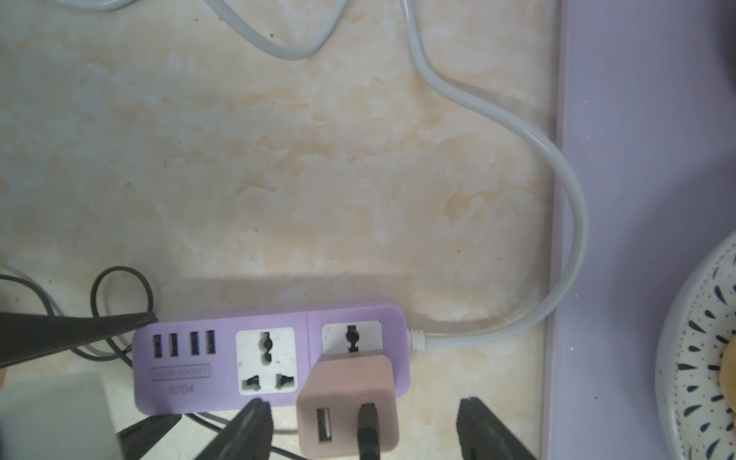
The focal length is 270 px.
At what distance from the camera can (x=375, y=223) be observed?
0.179 meters

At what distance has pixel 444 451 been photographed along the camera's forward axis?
0.170 metres

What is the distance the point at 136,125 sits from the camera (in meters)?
0.185

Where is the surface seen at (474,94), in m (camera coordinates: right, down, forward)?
(0.068, -0.081, 0.176)

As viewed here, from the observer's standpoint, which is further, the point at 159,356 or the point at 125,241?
the point at 125,241

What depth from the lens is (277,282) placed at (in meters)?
0.178

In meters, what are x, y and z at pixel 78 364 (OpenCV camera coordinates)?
(-0.195, 0.084, 0.176)

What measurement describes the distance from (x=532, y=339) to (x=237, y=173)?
218mm

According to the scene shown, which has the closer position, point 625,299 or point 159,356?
point 159,356

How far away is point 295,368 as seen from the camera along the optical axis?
14.6cm

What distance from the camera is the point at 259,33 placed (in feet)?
0.617

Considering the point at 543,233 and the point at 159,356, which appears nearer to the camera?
the point at 159,356

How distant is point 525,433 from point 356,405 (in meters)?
0.133

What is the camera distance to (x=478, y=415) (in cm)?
7.9

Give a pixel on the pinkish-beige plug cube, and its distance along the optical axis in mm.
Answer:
(346, 378), 120 mm

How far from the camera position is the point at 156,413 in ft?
0.487

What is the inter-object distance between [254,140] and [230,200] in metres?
0.041

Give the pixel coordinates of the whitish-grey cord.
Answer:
(583, 223)

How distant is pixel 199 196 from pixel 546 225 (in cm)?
23.0
